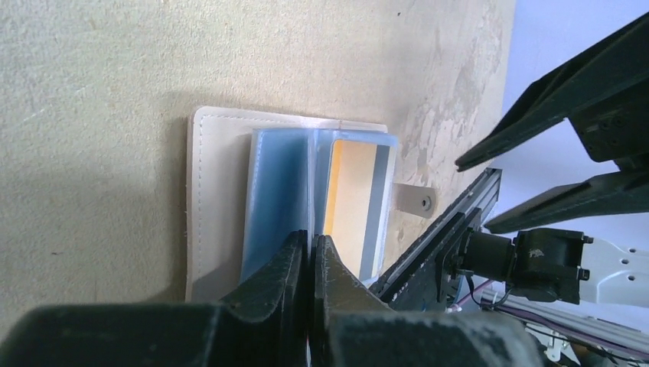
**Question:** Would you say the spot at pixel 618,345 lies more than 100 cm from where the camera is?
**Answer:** No

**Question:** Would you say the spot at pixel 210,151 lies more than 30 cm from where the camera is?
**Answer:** No

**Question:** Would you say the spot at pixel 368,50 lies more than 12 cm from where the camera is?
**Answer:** Yes

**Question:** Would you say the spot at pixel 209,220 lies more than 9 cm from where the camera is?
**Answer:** Yes

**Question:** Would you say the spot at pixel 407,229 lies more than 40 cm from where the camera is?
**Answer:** No

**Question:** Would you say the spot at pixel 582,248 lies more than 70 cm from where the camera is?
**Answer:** No

